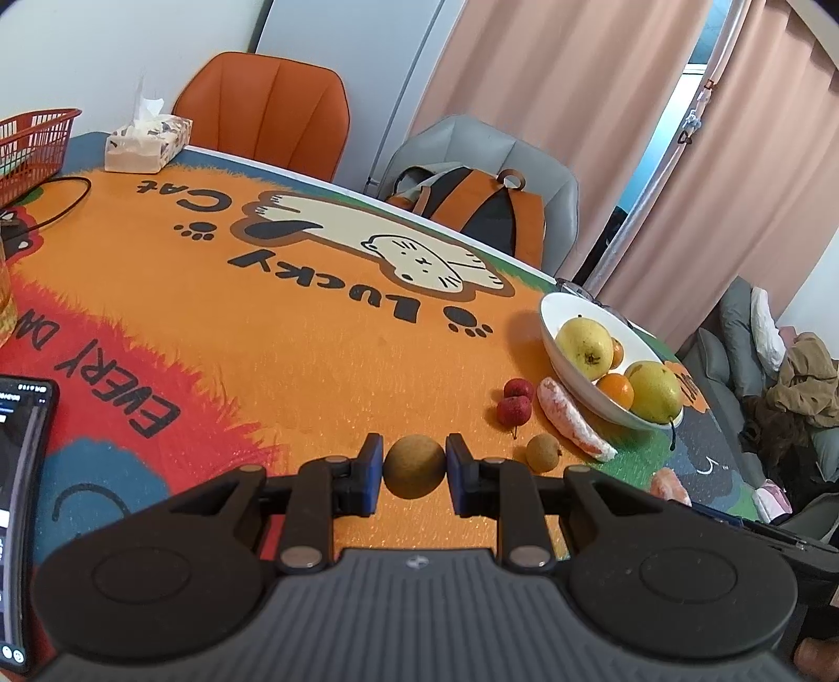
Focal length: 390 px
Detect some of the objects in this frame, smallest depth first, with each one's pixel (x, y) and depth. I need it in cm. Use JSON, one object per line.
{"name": "red round fruit", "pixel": [512, 412], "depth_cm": 28.1}
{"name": "red round fruit", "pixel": [518, 386], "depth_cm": 30.2}
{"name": "orange fruit", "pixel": [615, 385], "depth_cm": 32.7}
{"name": "yellow pear", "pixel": [658, 398], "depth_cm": 32.7}
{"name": "yellow pear", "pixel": [585, 342], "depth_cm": 32.9}
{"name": "tissue box", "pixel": [147, 148], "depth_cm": 35.7}
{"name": "white bowl", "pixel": [556, 308], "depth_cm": 41.7}
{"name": "orange and black backpack", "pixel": [497, 212], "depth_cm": 79.3}
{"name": "gray chair", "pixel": [466, 140], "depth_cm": 85.7}
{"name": "orange chair", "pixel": [291, 115], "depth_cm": 86.9}

